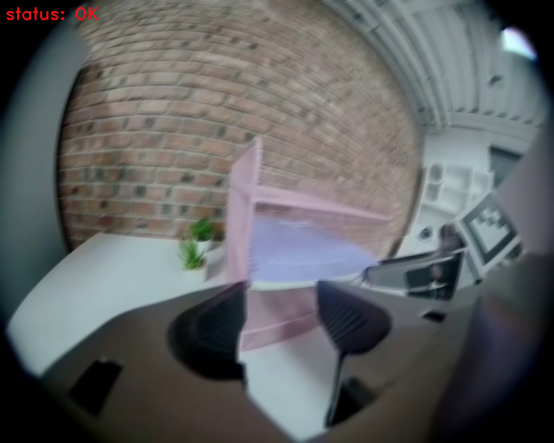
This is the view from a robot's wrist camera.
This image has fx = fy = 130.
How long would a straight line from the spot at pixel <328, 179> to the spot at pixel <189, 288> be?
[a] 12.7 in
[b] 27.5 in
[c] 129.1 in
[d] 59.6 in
[b] 27.5 in
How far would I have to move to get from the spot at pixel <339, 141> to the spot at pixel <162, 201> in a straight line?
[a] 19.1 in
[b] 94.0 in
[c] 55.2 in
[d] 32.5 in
[d] 32.5 in
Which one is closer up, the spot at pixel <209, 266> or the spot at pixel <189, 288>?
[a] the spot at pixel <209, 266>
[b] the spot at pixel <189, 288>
[b] the spot at pixel <189, 288>
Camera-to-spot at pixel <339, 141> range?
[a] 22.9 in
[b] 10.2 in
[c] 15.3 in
[a] 22.9 in
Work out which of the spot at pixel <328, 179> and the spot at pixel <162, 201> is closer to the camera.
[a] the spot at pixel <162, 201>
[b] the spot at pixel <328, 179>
[a] the spot at pixel <162, 201>
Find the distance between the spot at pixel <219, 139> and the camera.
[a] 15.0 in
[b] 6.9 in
[a] 15.0 in
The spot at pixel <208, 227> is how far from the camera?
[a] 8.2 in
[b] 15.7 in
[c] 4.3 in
[b] 15.7 in
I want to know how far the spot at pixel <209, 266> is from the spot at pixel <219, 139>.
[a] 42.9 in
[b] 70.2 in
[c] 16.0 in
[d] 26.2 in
[c] 16.0 in
